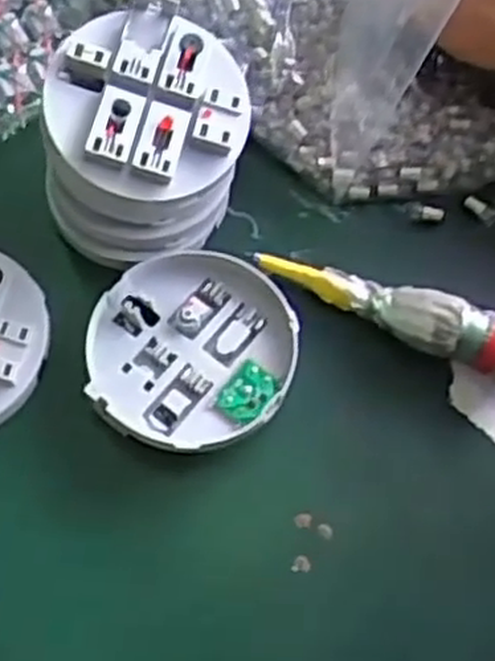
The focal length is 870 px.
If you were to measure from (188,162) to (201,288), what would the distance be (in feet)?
0.258

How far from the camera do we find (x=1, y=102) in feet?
1.627

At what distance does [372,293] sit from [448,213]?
0.257 ft

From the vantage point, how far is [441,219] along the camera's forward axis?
50.2 cm

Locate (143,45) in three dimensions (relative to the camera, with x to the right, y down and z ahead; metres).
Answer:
(-0.053, -0.145, 0.426)

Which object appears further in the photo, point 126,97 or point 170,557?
point 170,557

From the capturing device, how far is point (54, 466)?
0.483 meters

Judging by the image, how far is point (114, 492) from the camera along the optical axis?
48.8 cm

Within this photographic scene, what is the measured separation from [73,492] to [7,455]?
41mm

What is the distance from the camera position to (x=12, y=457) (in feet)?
1.565

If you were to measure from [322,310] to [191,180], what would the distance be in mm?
112

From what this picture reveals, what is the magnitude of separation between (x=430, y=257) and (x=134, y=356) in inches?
6.99

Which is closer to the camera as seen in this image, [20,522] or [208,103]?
[208,103]

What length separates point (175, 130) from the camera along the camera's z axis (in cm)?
41.8

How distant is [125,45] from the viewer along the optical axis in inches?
16.69

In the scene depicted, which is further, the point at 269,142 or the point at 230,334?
the point at 269,142

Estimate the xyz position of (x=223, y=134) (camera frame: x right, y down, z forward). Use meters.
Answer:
(-0.012, -0.097, 0.424)

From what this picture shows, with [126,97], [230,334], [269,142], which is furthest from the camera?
[269,142]

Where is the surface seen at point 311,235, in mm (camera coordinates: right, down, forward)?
(37, -55, 503)

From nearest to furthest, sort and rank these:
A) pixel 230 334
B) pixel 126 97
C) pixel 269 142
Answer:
1. pixel 126 97
2. pixel 230 334
3. pixel 269 142

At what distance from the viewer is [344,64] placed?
1.656 ft

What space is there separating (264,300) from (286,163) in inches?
3.72

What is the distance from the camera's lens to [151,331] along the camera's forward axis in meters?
0.461
